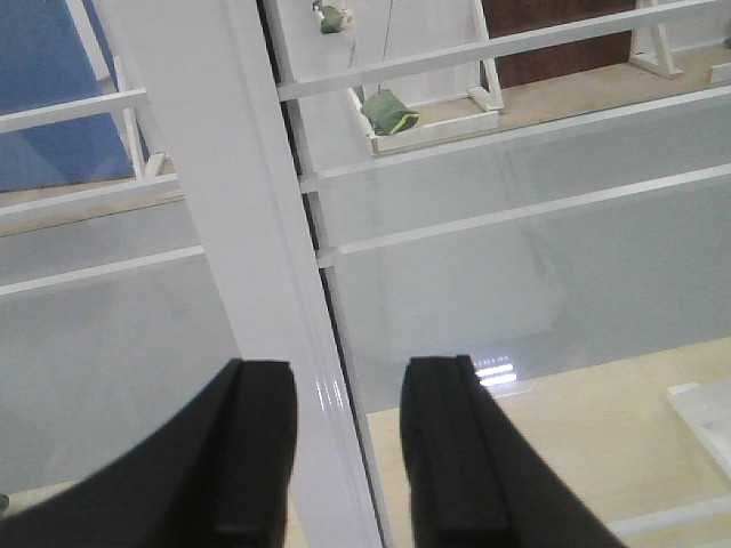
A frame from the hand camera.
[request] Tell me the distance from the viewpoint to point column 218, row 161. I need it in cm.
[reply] 37.8
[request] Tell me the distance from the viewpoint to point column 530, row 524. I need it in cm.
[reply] 6.9
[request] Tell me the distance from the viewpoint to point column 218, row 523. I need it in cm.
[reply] 7.5
